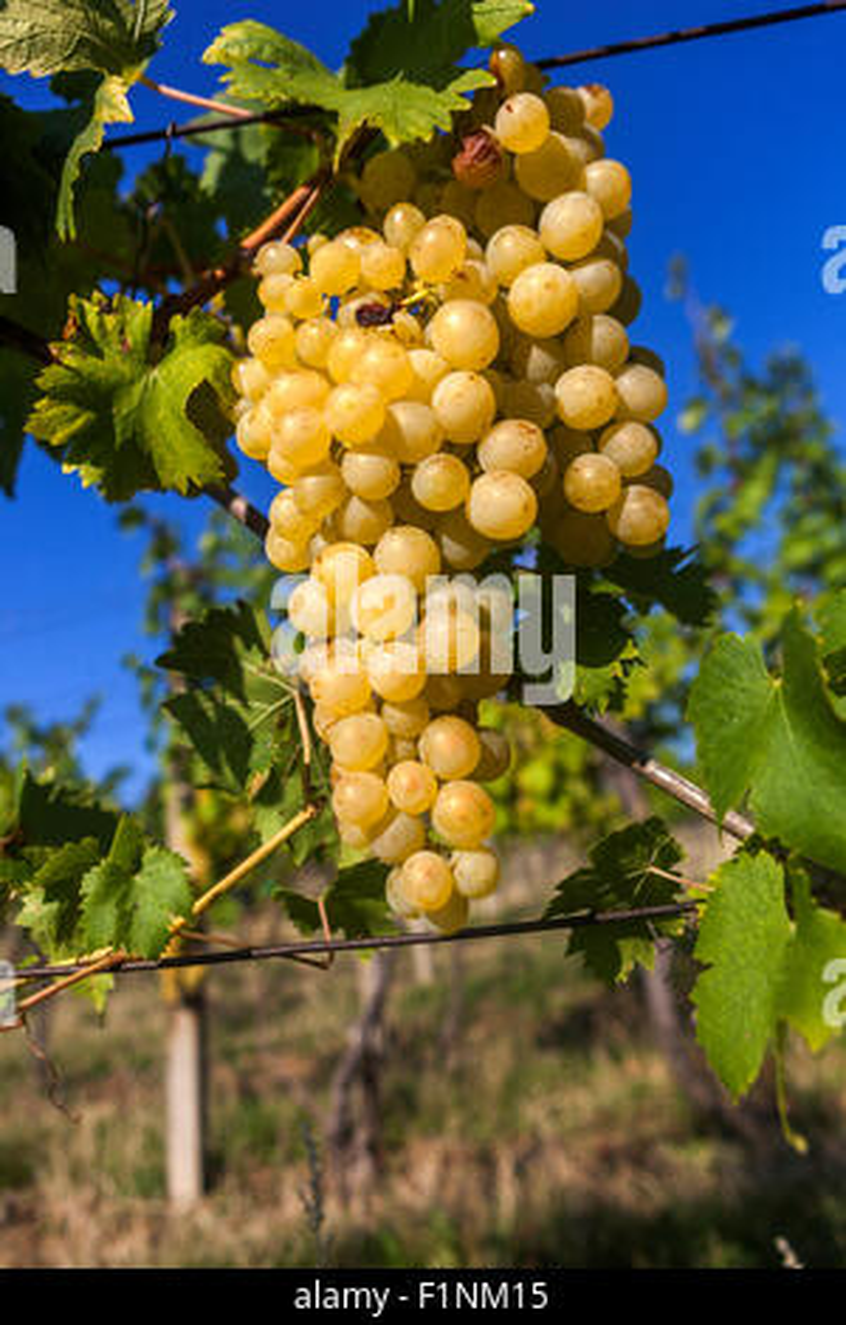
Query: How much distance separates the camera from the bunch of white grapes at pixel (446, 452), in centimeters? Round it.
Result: 41 centimeters
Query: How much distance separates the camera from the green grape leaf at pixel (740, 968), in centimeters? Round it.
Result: 37 centimeters
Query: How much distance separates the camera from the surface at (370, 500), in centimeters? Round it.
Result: 40 centimeters
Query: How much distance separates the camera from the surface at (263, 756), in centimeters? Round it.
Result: 48 centimeters
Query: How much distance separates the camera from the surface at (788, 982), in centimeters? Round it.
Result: 36 centimeters
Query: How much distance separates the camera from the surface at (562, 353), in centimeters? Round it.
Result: 41 centimeters
